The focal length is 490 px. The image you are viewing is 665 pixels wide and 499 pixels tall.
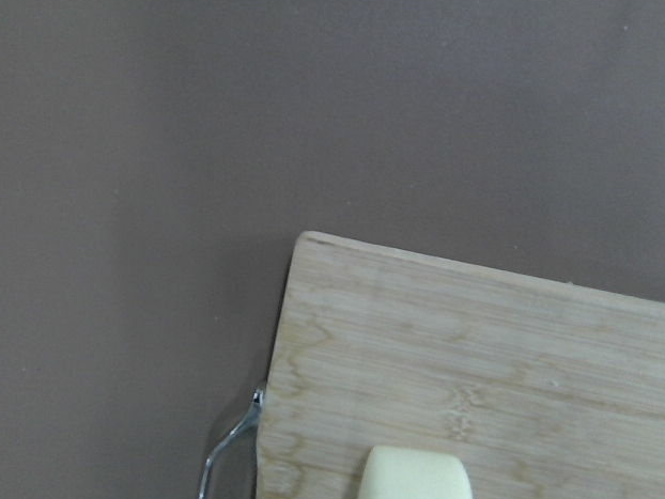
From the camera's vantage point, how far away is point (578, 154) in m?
0.187

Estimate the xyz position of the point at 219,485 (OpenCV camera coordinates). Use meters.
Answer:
(-0.047, 0.099, 0.208)

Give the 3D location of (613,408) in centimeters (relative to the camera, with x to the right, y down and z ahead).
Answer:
(10.2, 5.8, 17.9)

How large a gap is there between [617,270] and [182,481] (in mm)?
197

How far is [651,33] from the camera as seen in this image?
181 millimetres

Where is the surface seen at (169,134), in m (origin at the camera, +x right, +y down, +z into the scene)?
(-0.063, -0.045, 0.193)

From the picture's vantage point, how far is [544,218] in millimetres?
191

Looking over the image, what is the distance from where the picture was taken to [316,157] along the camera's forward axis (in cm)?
19.1

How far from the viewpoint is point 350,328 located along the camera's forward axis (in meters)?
0.180

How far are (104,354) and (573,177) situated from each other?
0.200 meters

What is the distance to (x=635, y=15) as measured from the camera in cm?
18.1

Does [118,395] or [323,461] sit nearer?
[323,461]

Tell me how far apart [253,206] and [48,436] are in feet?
0.434

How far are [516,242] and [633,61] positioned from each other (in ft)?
0.259

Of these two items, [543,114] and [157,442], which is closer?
[543,114]

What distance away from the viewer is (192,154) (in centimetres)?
19.3

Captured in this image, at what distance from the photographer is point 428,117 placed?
0.616ft

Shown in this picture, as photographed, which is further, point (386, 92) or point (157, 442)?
point (157, 442)

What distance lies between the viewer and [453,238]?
19.2 cm

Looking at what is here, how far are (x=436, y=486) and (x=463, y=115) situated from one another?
132 mm

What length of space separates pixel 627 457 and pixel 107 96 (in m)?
0.238
